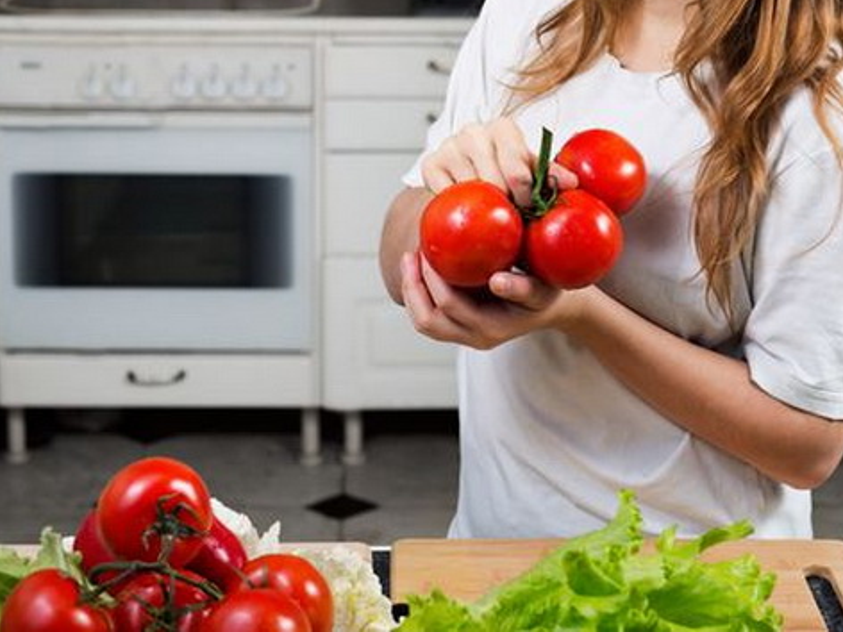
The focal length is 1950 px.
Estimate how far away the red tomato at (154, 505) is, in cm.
104.5
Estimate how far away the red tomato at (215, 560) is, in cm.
105.6
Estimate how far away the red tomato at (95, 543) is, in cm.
107.9
